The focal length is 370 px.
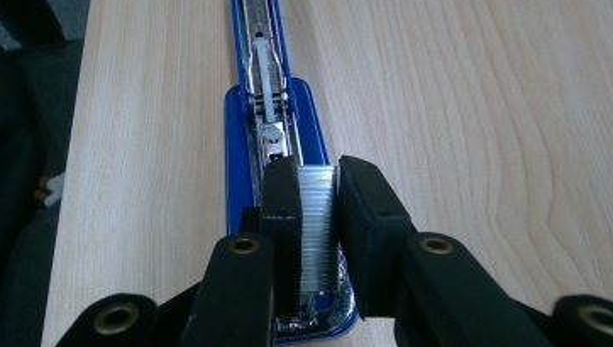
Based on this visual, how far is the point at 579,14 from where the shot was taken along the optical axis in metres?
0.236

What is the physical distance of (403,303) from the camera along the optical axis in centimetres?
7.5

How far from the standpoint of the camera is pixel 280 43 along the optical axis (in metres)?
0.185

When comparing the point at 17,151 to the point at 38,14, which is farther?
the point at 38,14

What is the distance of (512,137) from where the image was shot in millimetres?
206

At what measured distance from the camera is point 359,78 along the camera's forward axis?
8.57 inches

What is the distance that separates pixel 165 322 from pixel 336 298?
0.363ft

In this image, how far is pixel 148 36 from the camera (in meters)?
0.226

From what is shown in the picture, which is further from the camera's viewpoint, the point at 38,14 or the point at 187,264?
the point at 38,14

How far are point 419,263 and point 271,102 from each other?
0.410 feet

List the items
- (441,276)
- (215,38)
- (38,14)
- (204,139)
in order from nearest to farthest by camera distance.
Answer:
1. (441,276)
2. (204,139)
3. (215,38)
4. (38,14)

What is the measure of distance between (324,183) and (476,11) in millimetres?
200

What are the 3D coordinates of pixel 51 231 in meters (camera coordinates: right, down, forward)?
(-0.170, 0.039, 0.236)

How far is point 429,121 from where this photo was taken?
209mm

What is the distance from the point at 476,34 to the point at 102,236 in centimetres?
24.5

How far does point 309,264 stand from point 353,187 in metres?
0.025

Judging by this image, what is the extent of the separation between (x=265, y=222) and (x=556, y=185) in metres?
0.184

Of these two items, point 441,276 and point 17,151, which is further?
point 17,151

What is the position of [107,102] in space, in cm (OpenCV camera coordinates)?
(-11.8, -4.2, 20.9)

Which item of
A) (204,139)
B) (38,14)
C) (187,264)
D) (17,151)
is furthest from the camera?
(38,14)

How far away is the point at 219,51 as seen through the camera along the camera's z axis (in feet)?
0.730

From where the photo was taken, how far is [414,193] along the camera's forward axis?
195 mm

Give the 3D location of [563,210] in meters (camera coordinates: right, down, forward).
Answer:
(0.129, 0.019, 0.193)
